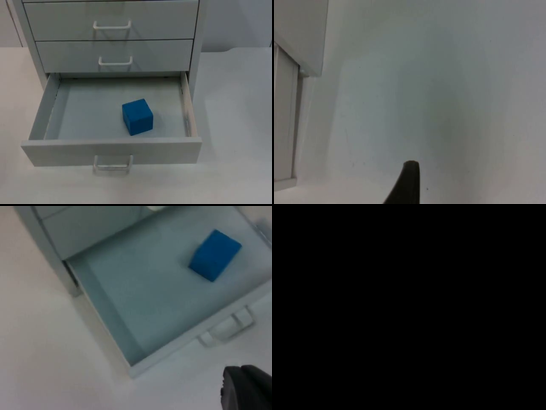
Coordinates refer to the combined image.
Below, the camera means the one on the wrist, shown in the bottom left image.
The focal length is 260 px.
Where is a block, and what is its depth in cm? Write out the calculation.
Location: (215, 254)
Edge pixels: (201, 245), (227, 265)
Apparent size = sqrt((227 - 201)^2 + (265 - 245)^2) = 33 px
True size: about 4.9 cm
Depth = focal length * true size / apparent size = 260 * 4.9 / 33 = 38.6 cm
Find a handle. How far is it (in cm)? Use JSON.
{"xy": [227, 329], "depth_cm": 39.1}
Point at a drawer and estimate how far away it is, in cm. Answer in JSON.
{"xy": [105, 313], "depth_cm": 40.3}
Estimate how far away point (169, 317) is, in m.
0.40
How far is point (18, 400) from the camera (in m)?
0.37
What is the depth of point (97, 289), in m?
0.41
